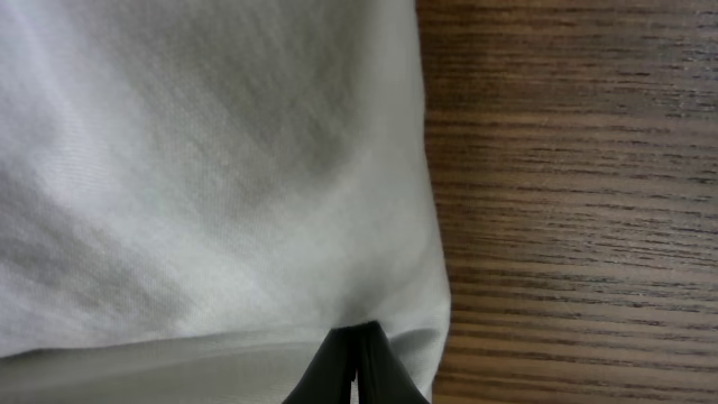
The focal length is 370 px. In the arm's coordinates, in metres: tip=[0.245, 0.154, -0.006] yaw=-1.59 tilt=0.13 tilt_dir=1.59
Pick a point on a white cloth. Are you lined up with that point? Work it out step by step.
White cloth: pixel (218, 218)
Going straight down, the gripper lands at: (356, 323)
Gap right in the picture ≈ -0.033 m
Gap up in the picture ≈ 0.031 m
Picture right, in the arm's axes = (cos(yaw), sin(yaw)) = (cos(-1.59), sin(-1.59)) = (-0.019, -1.000)
Picture up, in the arm's axes = (-sin(yaw), cos(yaw)) = (1.000, -0.019)
Move = gap right · picture right + gap up · picture up = -0.033 · (-0.019, -1.000) + 0.031 · (1.000, -0.019) = (0.032, 0.032) m
New position = tip + move = (0.245, 0.154) + (0.032, 0.032) = (0.277, 0.186) m
Distance to move = √(0.032² + 0.032²) = 0.045 m
Lined up (within 0.02 m)? 0.045 ≥ 0.02, so no
